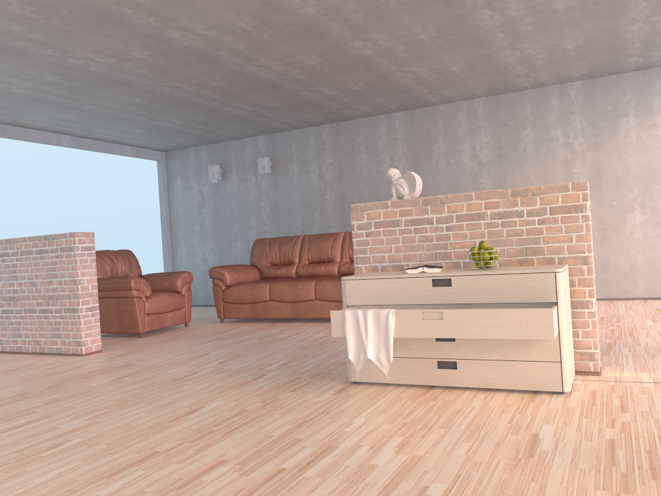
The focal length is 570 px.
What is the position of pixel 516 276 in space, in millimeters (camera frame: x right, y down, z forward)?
(920, 139, 2837)

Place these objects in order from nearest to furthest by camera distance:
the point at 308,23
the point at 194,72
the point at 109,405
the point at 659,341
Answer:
1. the point at 109,405
2. the point at 659,341
3. the point at 308,23
4. the point at 194,72

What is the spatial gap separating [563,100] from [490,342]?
15.1ft

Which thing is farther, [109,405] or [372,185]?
[372,185]

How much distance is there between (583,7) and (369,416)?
3543 mm

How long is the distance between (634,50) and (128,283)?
17.7 feet

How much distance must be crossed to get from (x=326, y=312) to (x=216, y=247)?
10.9 ft

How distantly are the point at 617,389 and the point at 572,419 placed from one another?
572 millimetres

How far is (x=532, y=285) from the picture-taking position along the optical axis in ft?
9.20

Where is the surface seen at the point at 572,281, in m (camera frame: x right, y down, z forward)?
(1.33, 0.18, 3.14)

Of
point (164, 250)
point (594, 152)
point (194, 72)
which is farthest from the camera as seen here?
point (164, 250)

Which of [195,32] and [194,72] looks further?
[194,72]

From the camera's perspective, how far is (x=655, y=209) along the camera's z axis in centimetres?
614

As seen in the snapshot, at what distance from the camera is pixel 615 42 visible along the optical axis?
17.0 feet

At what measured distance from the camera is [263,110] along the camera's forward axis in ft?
22.4

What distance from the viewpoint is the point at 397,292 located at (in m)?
3.11

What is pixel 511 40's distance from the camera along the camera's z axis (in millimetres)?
4945

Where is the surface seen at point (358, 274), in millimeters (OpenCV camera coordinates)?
(172, 160, 3502)

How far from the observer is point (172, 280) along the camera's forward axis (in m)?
6.33

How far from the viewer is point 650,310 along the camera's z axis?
212 inches

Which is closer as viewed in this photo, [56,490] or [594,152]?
[56,490]

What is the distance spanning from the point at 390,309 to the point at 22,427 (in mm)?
1904

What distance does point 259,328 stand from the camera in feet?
19.4
